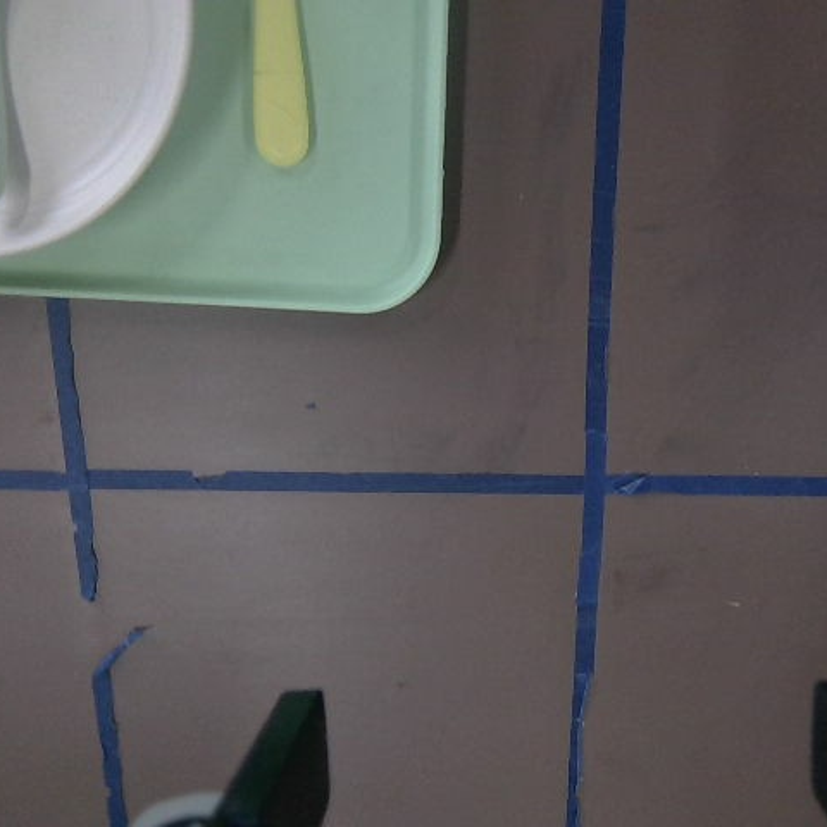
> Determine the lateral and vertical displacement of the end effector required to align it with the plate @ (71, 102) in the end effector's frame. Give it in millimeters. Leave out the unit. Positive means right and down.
-194, -170
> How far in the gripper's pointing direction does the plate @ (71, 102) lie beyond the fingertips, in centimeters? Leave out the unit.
18.8
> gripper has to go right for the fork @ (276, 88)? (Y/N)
N
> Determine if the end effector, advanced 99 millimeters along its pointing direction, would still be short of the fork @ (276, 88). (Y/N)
Y
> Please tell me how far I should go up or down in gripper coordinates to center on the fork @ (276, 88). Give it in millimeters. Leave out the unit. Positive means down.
-176
